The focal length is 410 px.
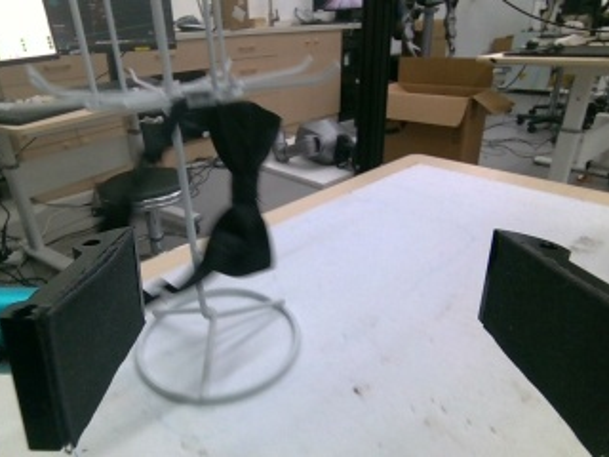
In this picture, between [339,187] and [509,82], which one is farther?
[509,82]

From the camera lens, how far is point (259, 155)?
28.4cm

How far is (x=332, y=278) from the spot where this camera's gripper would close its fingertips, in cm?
32.3

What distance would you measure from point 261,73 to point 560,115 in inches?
98.59

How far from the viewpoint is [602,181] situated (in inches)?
91.47

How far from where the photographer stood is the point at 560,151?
1.953m

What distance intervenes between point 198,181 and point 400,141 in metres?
1.218

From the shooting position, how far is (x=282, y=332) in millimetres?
358

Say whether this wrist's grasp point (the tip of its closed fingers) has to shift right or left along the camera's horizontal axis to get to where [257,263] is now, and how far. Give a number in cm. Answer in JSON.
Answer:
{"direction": "left", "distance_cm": 3.5}

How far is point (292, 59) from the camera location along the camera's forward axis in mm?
3214

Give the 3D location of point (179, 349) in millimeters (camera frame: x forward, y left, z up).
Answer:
(338, 105, -101)

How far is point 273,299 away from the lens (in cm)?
40.1

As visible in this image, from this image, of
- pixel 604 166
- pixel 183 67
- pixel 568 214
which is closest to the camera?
pixel 568 214

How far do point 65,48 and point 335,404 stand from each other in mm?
1773

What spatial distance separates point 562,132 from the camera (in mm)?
1923

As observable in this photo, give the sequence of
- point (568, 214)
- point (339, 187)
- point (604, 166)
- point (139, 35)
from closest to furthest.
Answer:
point (568, 214) < point (339, 187) < point (139, 35) < point (604, 166)

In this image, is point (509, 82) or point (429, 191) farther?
point (509, 82)

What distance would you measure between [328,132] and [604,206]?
207.1 centimetres

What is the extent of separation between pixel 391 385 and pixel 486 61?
2.097 meters

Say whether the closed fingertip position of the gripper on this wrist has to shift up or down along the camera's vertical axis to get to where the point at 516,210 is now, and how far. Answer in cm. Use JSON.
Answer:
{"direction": "up", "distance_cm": 3.2}

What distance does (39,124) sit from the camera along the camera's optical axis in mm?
1165

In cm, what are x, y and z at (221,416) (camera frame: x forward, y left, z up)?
(28.1, 5.8, -13.0)

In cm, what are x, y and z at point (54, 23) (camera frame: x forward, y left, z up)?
(146.8, 93.9, 76.9)

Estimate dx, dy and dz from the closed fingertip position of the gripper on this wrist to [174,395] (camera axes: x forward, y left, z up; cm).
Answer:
(17.7, 9.4, -11.3)

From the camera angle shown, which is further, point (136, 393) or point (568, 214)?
point (568, 214)

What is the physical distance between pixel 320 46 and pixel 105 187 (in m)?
2.597

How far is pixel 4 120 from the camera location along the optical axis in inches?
46.48
